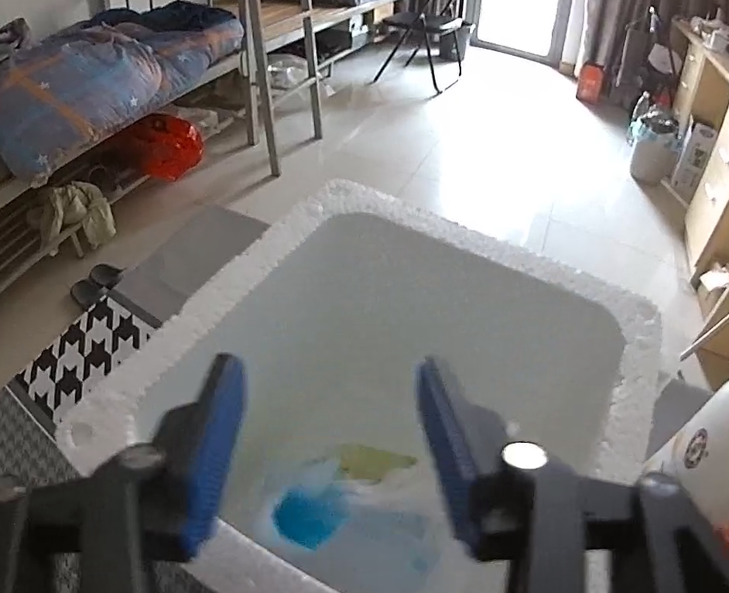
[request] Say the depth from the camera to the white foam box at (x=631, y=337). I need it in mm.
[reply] 172
